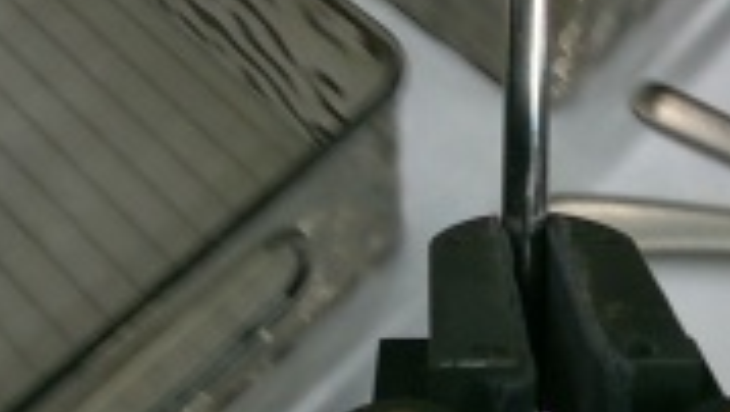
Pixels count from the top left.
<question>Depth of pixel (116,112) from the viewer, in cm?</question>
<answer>25.2</answer>
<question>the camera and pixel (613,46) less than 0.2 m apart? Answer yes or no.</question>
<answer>no</answer>
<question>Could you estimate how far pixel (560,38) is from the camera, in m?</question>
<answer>0.208</answer>
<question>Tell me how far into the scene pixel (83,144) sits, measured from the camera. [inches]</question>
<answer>9.8</answer>
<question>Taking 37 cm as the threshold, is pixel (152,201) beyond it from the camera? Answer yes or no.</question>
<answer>no</answer>
